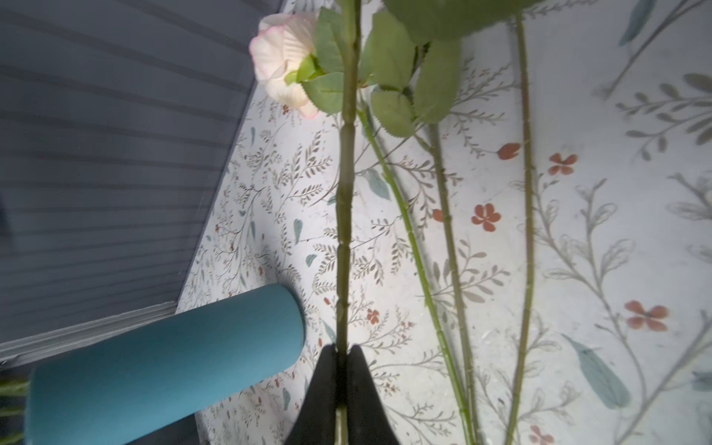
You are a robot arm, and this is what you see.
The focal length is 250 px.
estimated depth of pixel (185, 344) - 0.223 m
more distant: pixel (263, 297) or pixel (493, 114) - Pixel (263, 297)
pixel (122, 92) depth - 0.316 m
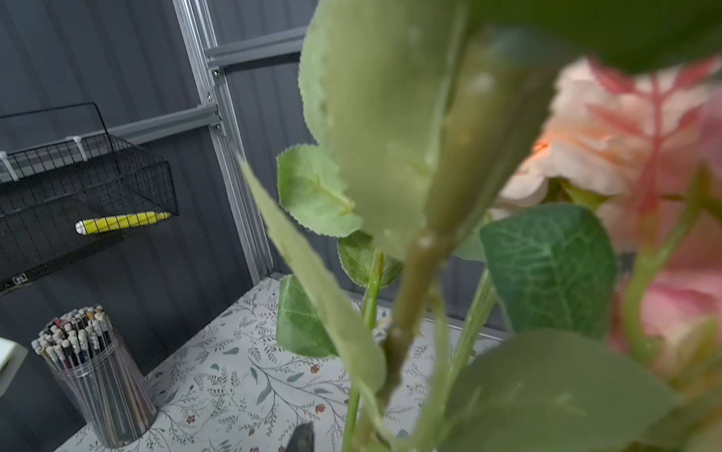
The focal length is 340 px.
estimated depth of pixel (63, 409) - 0.518 m
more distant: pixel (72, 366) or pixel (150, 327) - Pixel (150, 327)
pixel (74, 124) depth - 0.515 m
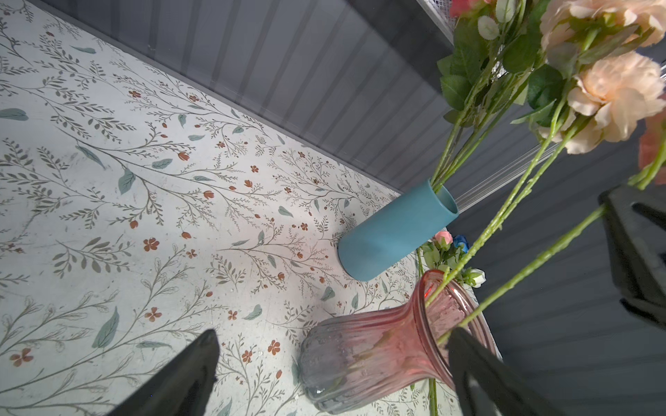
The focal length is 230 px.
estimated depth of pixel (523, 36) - 0.267 m
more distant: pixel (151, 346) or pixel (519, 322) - Pixel (519, 322)
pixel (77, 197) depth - 0.269 m
